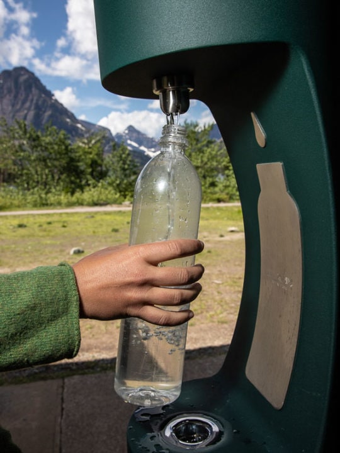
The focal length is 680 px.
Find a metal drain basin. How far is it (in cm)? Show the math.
Position in the image: (191, 431)
Endpoints: (162, 433), (220, 430)
Apparent span = √((220 − 162)² + (433 − 430)²) = 58 px
Physical span ≈ 6.9 cm
Depth = focal length × physical span / apparent span = 680 × 6.9 / 58 = 80.9 cm
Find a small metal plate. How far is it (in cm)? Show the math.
Position in the image: (276, 287)
Endpoints: (274, 406), (279, 162)
Apparent span = √((279 − 274)² + (406 − 162)²) = 244 px
Physical span ≈ 27.4 cm
Depth = focal length × physical span / apparent span = 680 × 27.4 / 244 = 76.4 cm
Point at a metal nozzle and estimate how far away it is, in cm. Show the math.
Position in the image: (173, 93)
Endpoints: (169, 75), (178, 114)
Apparent span = √((178 − 169)² + (114 − 75)²) = 40 px
Physical span ≈ 4.3 cm
Depth = focal length × physical span / apparent span = 680 × 4.3 / 40 = 73.1 cm
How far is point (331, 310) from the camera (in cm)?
68.2
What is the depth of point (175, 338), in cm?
79.2
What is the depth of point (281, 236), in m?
0.745
